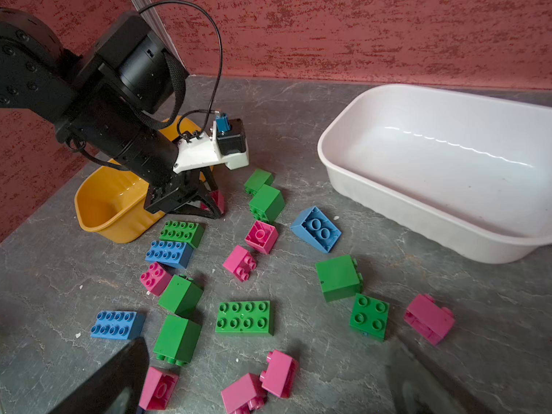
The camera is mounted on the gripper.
What distance is the pink brick near x=429, y=319 from the robot's fingertips? Use a full sentence. From the end effector fingertips to the pink brick near x=429, y=319 it is 0.189 m.
The small green brick near x=371, y=310 sits on which side of the fingers, left or right? Use a full sentence. In this image, the small green brick near x=371, y=310 sits on the gripper's right.
Approach-axis distance from fingertips to the small green brick near x=371, y=310, please. Use a full sentence. The forward offset of the small green brick near x=371, y=310 from the gripper's fingertips along the tool axis is 0.110 m.
